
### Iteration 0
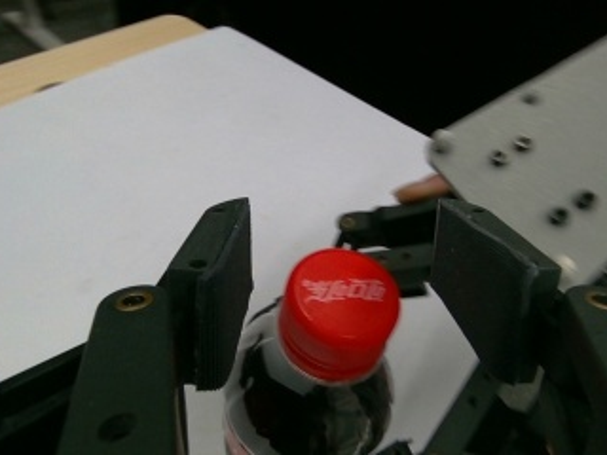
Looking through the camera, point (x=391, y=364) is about 31.1 centimeters away.
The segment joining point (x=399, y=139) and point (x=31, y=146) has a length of 38.6 centimeters.
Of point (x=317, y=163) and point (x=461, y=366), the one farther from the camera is point (x=317, y=163).
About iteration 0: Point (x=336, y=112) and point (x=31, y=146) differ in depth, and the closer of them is point (x=31, y=146).

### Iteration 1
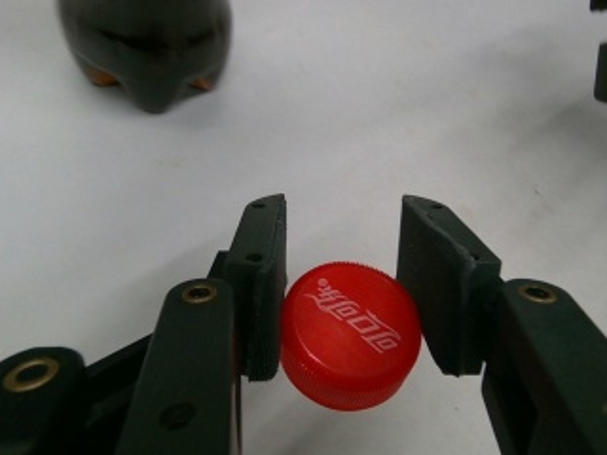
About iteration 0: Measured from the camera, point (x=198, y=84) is 48.9 centimeters away.
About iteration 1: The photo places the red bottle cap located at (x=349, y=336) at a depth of 8.6 centimeters.
